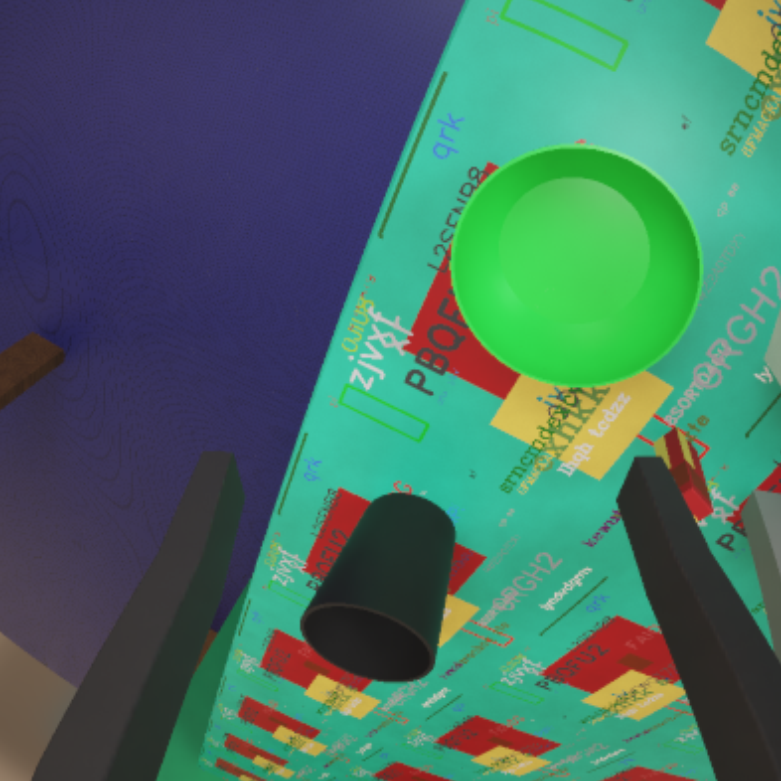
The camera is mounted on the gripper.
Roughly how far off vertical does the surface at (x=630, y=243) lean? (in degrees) 90°
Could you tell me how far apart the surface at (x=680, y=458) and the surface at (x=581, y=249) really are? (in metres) 0.110 metres
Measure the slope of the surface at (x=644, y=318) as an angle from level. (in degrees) 53°
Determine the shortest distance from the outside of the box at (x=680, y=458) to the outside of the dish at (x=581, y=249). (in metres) 0.056 metres
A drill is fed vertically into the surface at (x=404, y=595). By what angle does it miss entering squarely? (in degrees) 86°
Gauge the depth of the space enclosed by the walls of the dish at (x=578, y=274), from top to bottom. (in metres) 0.030 metres
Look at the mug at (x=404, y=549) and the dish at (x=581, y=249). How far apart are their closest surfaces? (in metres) 0.119 metres
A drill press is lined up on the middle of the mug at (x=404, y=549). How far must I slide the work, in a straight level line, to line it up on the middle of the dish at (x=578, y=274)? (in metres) 0.204 metres
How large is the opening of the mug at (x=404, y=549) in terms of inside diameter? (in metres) 0.071 metres
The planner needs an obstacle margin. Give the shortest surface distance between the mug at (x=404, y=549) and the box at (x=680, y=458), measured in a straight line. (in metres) 0.128 metres
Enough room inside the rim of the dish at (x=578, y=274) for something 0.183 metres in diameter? no
